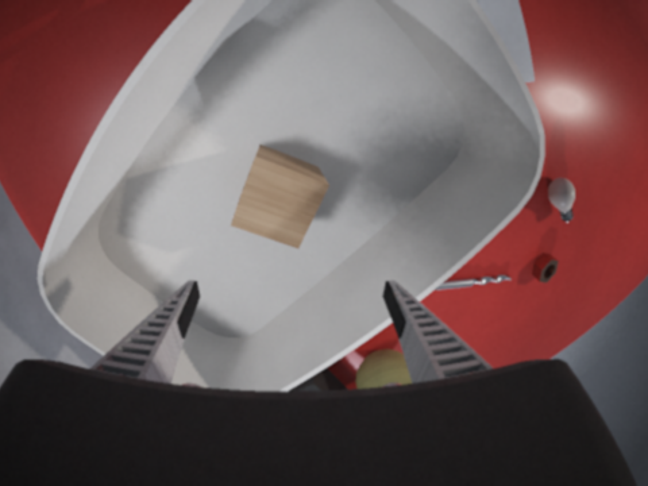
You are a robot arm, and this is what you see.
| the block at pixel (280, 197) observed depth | 17.2 centimeters |
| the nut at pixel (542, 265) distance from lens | 29.3 centimeters |
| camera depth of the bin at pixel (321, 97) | 18.9 centimeters |
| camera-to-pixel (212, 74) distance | 16.9 centimeters |
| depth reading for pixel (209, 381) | 22.7 centimeters |
